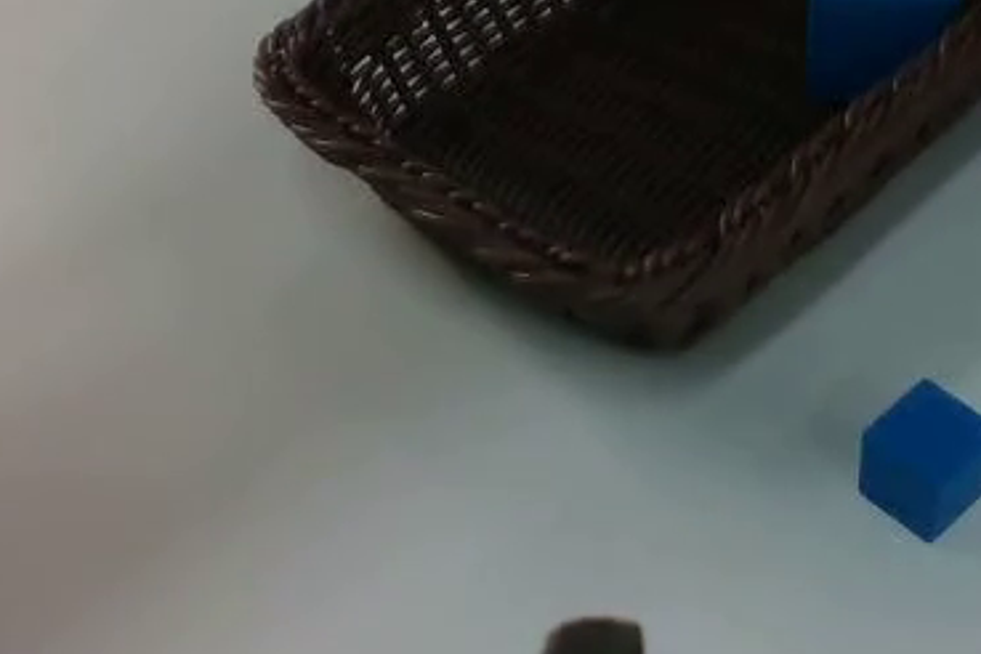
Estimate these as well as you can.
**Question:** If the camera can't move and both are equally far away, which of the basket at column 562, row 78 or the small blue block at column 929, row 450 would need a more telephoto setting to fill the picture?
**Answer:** the small blue block

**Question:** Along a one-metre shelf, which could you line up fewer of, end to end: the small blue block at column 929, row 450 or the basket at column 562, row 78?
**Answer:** the basket

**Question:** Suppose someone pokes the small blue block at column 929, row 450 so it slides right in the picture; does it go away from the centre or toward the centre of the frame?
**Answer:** away from the centre

